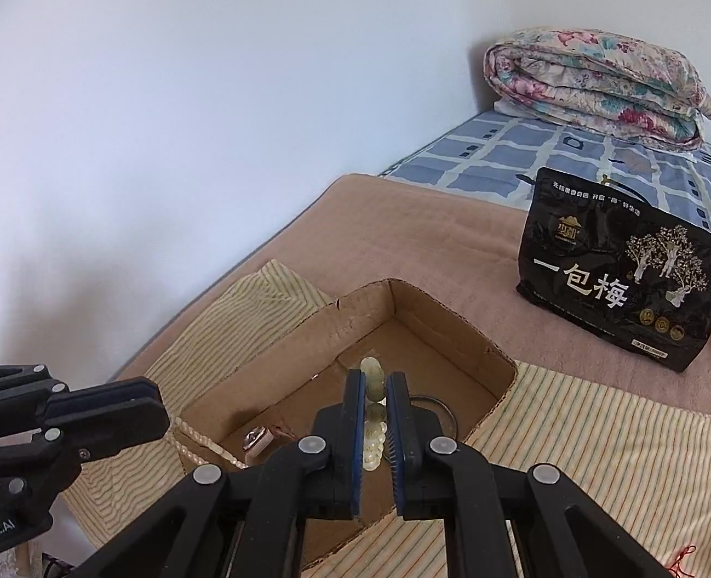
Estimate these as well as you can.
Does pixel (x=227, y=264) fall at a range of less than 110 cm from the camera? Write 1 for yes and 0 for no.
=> 1
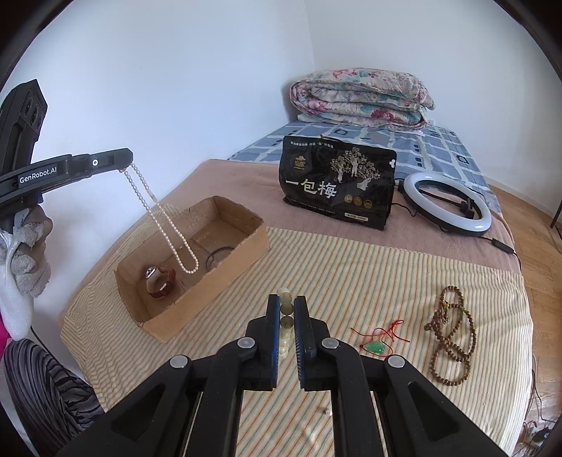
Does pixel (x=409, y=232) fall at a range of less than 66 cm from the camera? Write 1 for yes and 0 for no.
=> 1
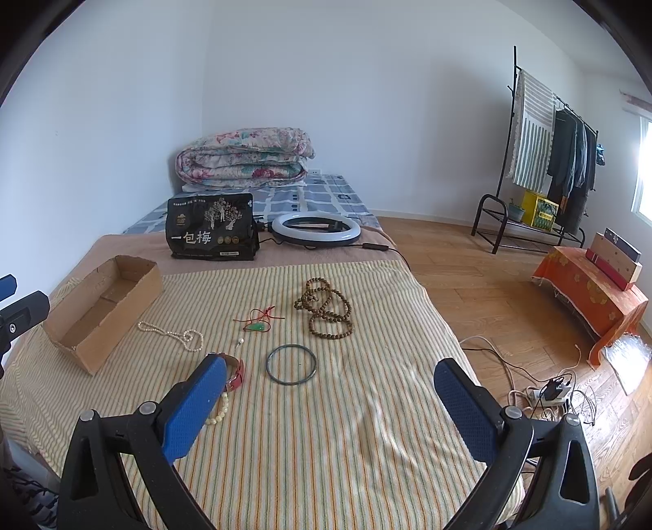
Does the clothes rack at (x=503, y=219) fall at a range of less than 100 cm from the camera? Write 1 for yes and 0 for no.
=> 0
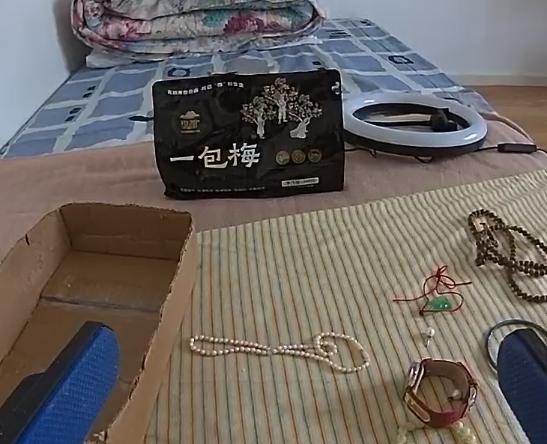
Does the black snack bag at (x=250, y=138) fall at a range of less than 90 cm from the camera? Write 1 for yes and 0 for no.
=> 1
